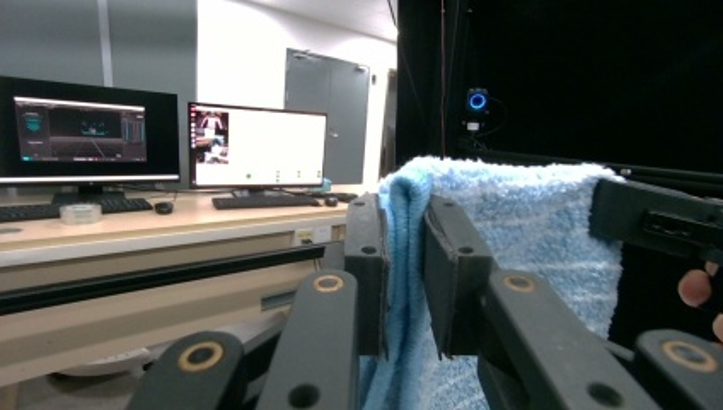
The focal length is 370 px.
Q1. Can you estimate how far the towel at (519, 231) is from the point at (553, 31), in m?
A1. 1.264 meters

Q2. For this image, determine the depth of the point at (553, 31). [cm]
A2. 114.9 centimeters

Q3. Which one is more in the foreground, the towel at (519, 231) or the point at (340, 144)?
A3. the towel at (519, 231)

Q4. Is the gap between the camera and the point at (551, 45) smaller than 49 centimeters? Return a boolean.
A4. false

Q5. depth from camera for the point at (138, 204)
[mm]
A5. 1332 millimeters

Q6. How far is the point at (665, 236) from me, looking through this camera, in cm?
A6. 14.7 centimeters

